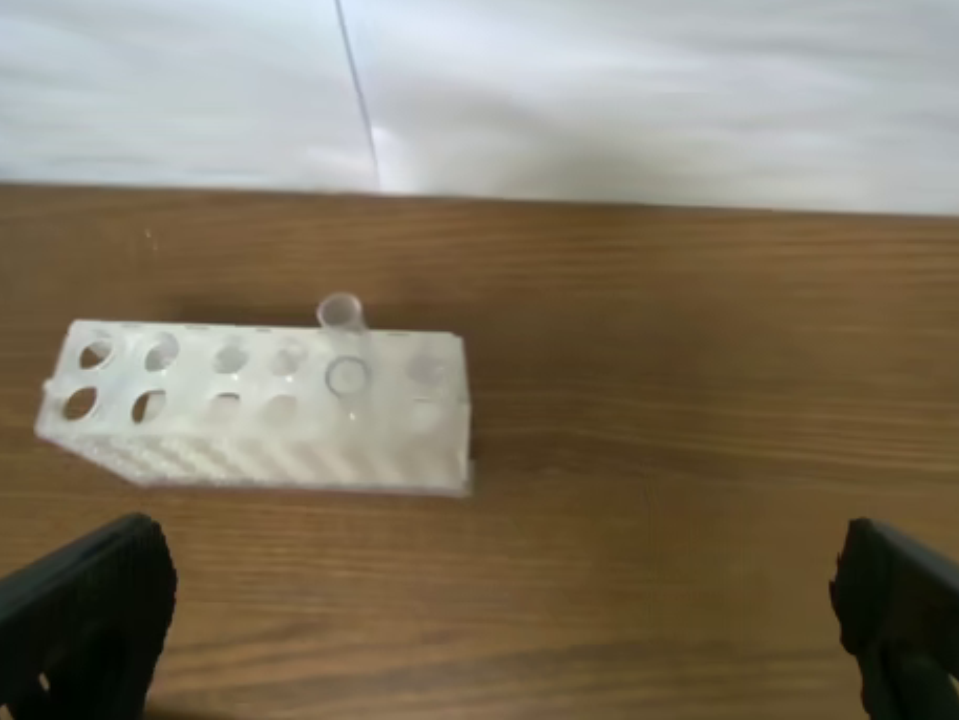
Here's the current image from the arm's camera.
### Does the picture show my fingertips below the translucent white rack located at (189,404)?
Yes.

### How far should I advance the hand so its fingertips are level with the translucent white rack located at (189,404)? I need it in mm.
The fingertips would draw level with the translucent white rack located at (189,404) after a forward move of 171 mm.

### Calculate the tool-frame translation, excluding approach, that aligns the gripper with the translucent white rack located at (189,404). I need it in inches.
In the end effector's frame, pointing the fingers straight at the translucent white rack located at (189,404) calls for a shift of 5.4 in to the left and 3.4 in down.

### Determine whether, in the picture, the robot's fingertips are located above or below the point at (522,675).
In the picture, the robot's fingertips are above the point at (522,675).

